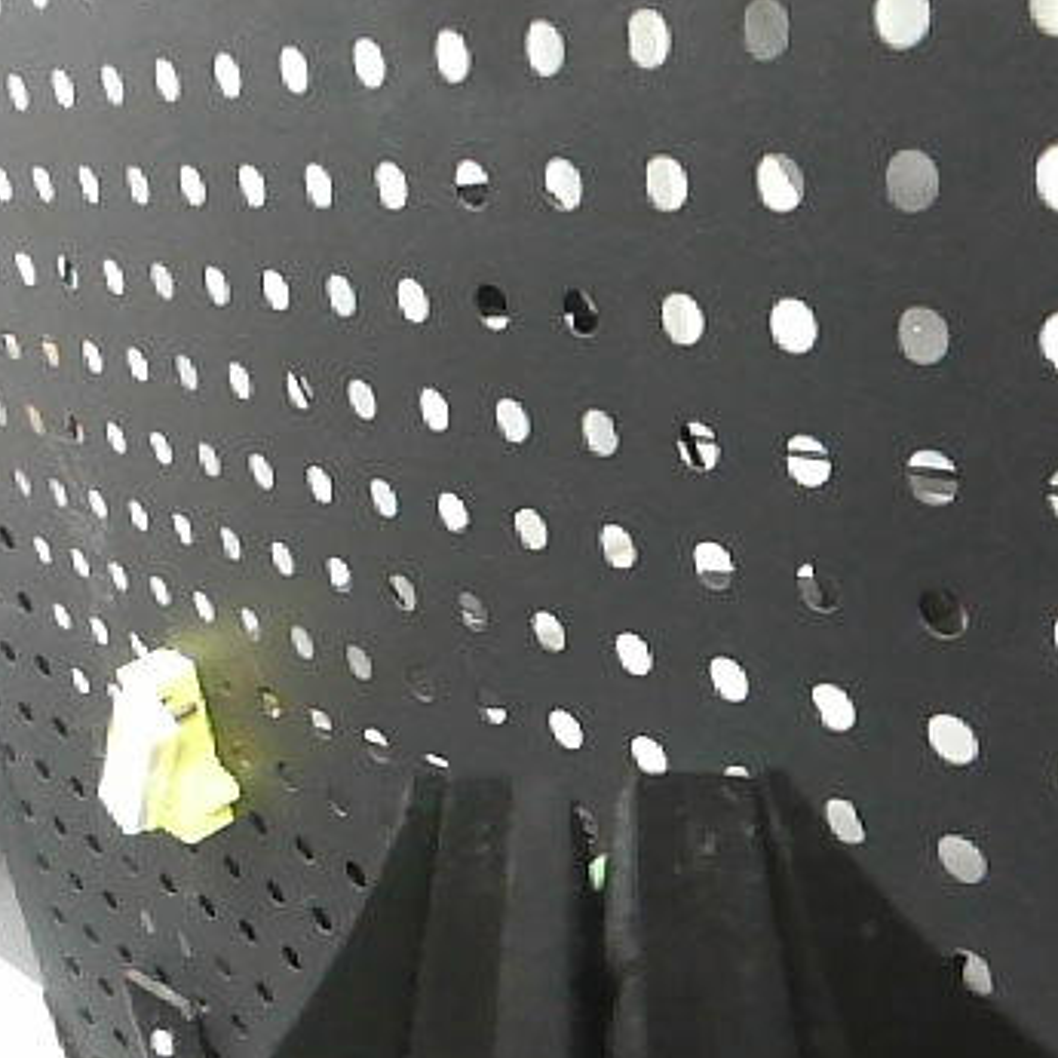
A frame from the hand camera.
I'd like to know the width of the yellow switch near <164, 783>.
0.024 m wide.
